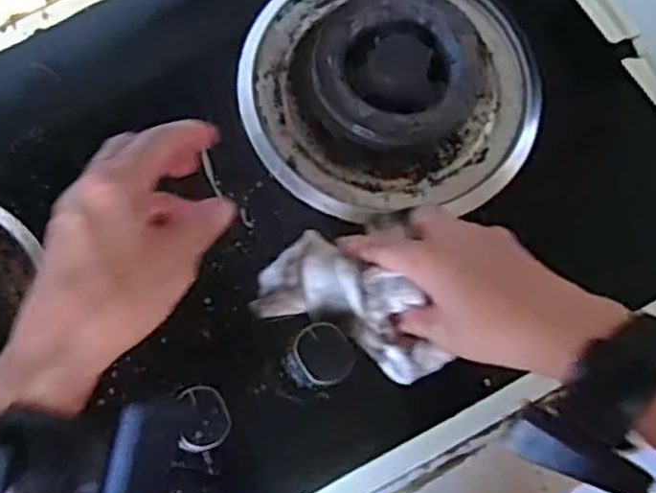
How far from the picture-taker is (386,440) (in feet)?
1.670

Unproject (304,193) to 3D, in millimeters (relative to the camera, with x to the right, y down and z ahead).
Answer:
(-20, -38, 546)

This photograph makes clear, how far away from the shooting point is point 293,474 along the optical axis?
0.492m

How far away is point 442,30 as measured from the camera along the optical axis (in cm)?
56.6

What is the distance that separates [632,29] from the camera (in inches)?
24.84

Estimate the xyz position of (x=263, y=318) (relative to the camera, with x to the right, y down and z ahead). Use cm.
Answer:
(-4.6, 5.1, 50.9)

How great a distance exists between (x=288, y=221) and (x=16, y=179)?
0.204 meters

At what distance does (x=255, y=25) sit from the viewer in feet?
1.898

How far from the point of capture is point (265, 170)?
54.6 centimetres

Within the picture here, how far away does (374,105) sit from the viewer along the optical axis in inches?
21.28

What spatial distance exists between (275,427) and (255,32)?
299mm

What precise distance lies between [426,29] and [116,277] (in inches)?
13.88

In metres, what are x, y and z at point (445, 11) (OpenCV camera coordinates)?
(0.078, -0.165, 0.566)

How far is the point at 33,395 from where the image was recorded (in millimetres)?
270

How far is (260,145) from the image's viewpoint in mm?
550

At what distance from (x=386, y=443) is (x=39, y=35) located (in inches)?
15.62
